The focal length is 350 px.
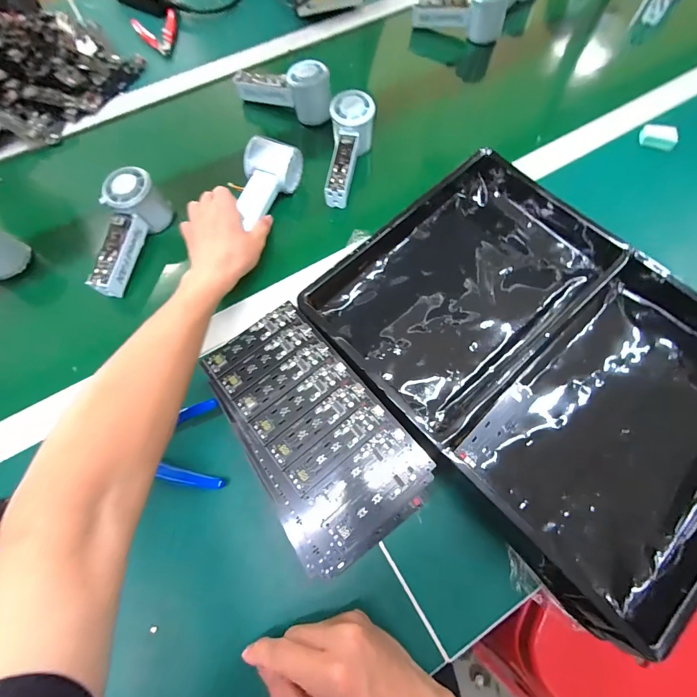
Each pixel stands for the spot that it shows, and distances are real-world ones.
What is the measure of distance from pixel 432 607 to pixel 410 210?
0.37 m

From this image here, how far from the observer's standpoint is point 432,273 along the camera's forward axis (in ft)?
1.26

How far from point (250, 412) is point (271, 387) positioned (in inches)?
1.06

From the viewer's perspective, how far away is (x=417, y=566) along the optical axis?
1.009ft

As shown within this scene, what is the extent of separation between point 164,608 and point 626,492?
0.40 meters

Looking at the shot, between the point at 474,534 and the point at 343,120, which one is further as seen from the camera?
the point at 343,120

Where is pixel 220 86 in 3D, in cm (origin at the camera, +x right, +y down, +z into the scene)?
(-20.0, -40.9, 54.8)

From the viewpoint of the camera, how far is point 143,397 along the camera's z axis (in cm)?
25.2

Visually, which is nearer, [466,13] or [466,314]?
[466,314]

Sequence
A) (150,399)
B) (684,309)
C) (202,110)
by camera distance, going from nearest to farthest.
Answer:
(150,399) < (684,309) < (202,110)

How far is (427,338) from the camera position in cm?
35.6

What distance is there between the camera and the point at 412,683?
24.4cm

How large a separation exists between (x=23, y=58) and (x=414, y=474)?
2.632 feet

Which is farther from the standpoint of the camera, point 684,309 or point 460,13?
point 460,13

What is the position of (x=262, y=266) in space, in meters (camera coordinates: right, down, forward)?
(-0.114, -0.109, 0.467)

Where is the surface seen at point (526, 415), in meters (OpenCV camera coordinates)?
(0.160, 0.060, 0.315)

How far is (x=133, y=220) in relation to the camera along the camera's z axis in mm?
419

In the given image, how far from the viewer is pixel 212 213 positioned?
37.3 centimetres

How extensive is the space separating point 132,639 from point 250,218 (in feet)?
1.39

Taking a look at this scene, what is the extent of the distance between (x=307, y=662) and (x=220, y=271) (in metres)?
0.32

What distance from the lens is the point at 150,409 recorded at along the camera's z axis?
0.25 meters

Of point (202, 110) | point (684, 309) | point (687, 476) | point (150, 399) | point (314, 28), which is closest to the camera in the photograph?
point (150, 399)

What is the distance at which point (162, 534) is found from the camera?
309 mm
